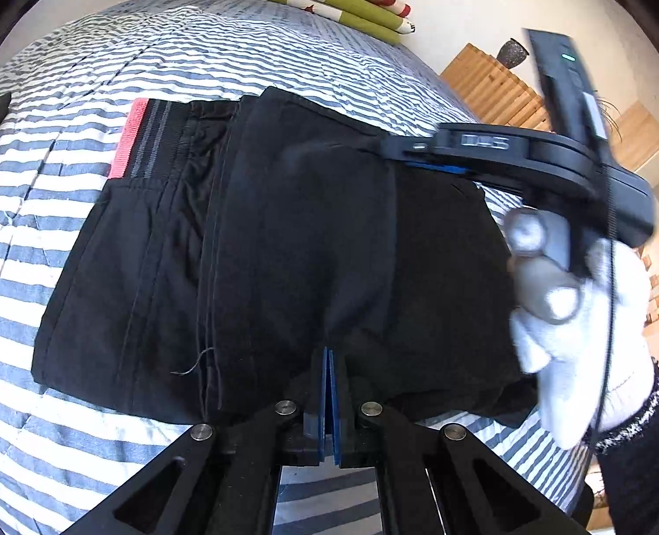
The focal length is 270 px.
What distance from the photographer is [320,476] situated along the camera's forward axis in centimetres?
9.0

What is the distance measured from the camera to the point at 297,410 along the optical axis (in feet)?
0.23

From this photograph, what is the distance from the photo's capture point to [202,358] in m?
0.09

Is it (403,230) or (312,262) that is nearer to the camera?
(312,262)

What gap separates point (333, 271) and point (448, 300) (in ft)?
0.28

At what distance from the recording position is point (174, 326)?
95mm

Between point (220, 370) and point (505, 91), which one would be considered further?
point (505, 91)

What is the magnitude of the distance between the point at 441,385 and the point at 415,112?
36.3 cm

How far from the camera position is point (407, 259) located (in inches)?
6.40

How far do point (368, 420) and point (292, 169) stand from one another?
0.12 m

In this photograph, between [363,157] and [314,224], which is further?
[363,157]

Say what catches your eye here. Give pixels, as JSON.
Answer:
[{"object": "striped bedspread", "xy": [193, 59]}]

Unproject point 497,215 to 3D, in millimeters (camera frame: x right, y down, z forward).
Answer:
(211, -68, 290)

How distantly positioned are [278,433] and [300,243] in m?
0.09

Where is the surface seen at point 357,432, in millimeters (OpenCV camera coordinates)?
(8, 46, 65)

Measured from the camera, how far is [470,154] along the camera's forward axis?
0.373 feet

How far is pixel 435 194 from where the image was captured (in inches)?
8.03

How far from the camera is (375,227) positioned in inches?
6.10
